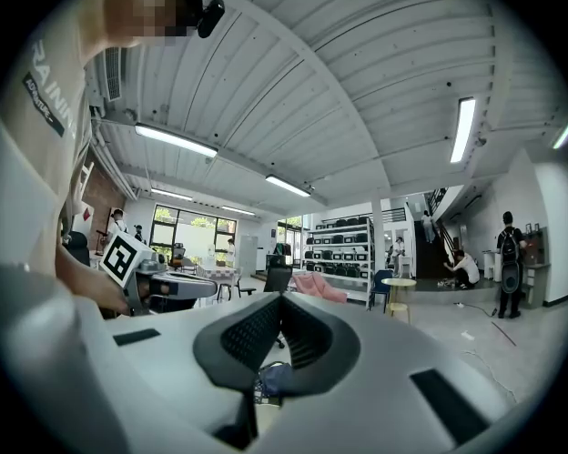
**Depth comparison between point <400, 161> and point <309, 128>: which is farther?**
Point <400, 161>.

**Checking: how far is point <272, 107> from my camera right now?**
Around 1.40 m.

**At what distance from the camera does point <382, 189> appear?**
Around 3.06 m.

**Camera-wise, point <265, 111> or point <371, 280>, which is closer?**
Point <265, 111>.

**Is the camera more than 4.8 m away from point <376, 240>? Reply YES or NO.**
NO.

**Give an estimate of the distance between point <371, 280> and point <400, 161>.**
Around 2.59 m.

**Roughly how far is point <376, 240> from point <265, 111> in the actual scene?**
Around 3.54 m.

